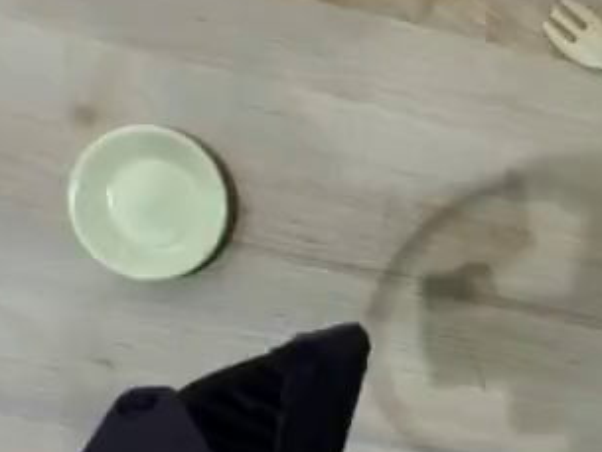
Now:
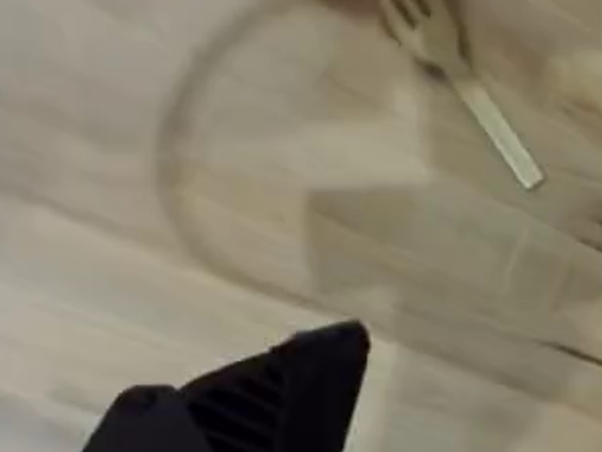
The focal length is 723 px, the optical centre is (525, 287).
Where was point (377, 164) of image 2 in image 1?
[569, 168]
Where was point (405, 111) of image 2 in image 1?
[582, 116]
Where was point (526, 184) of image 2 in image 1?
out of view
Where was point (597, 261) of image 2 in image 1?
out of view
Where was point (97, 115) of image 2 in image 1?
[345, 180]
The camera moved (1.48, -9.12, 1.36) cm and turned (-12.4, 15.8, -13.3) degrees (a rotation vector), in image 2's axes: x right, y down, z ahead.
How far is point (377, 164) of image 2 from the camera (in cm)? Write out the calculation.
Match in image 1: (569, 168)
Lens distortion: small
Without the rotation = (569, 168) rotated by (12.4, -15.8, 13.3) degrees = (413, -14)
Parallax in y = -14 - 164 = -178 px
Pixels from centre = -14 - 287 = -301 px
Depth = (focal length * move down - pixels from centre * move ahead) / parallax = (723 * (-9.12) - (-301) * 1.36) / (-178) = (-6593.76 - (-409.36)) / (-178) = -6184.4 / (-178) = 34.7 cm
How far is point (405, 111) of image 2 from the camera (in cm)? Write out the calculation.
Match in image 1: (582, 116)
Lens distortion: small
Without the rotation = (582, 116) rotated by (12.4, -15.8, 13.3) degrees = (439, -67)
Parallax in y = -67 - 111 = -178 px
Pixels from centre = -67 - 287 = -354 px
Depth = (focal length * move down - pixels from centre * move ahead) / parallax = (723 * (-9.12) - (-354) * 1.36) / (-178) = (-6593.76 - (-481.44)) / (-178) = -6112.32 / (-178) = 34.3 cm
